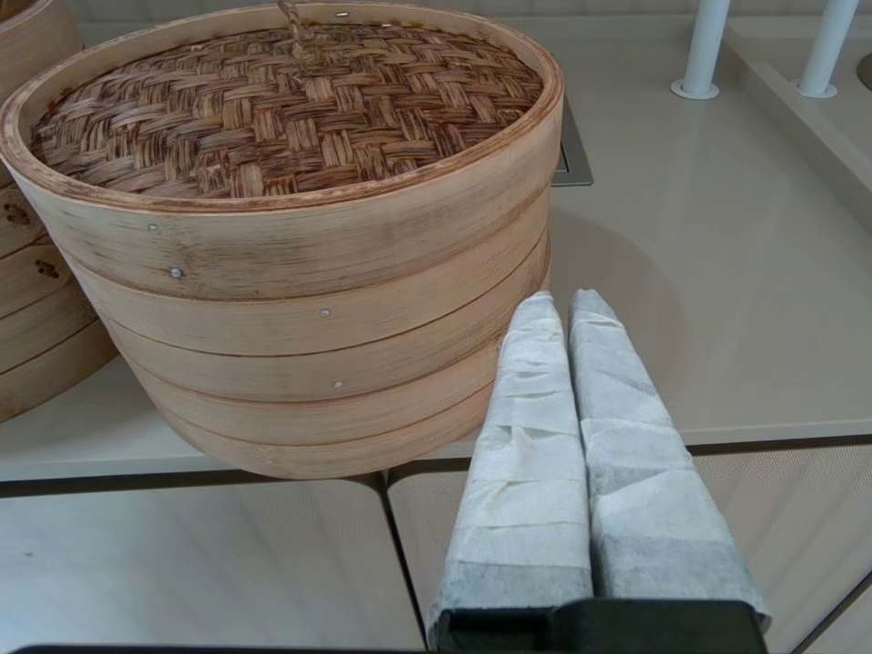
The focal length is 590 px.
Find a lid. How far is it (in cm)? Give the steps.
Position in the image: (216, 121)
Edge pixels: (33, 137), (542, 83)
Size in the image = √((542 - 33)² + (137 - 83)²) = 512 px
True size ≈ 25.9 cm
Distance = focal length × true size / size in the image = 590 × 25.9 / 512 = 29.8 cm
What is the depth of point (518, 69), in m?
0.347
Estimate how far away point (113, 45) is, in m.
0.354
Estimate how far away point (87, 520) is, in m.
0.384
